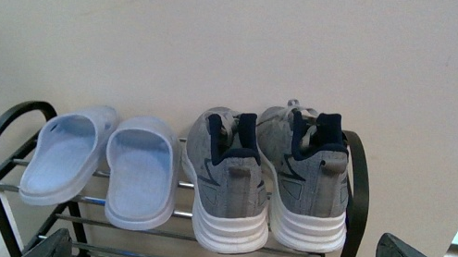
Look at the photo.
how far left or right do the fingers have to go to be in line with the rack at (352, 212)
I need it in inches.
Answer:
5.5 in to the right
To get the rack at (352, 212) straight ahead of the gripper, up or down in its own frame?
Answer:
down
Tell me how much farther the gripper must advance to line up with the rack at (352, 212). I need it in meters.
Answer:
0.200 m
